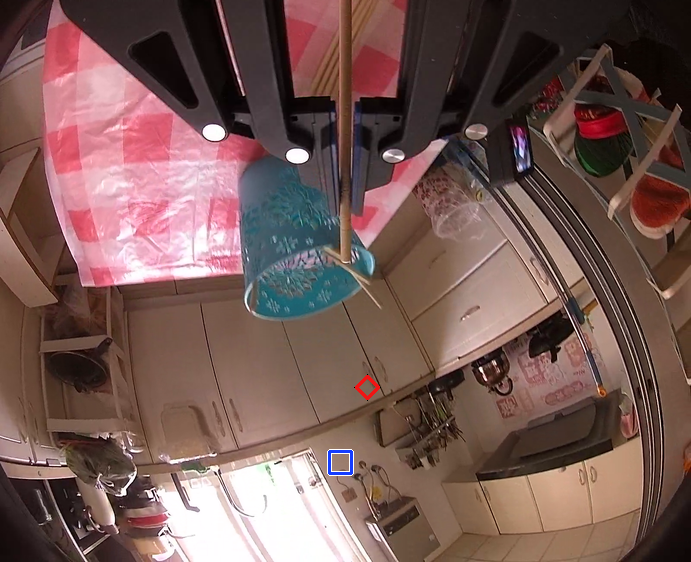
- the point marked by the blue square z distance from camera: 1375 mm.
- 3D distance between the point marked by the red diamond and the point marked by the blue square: 677 mm.
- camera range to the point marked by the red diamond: 1208 mm.
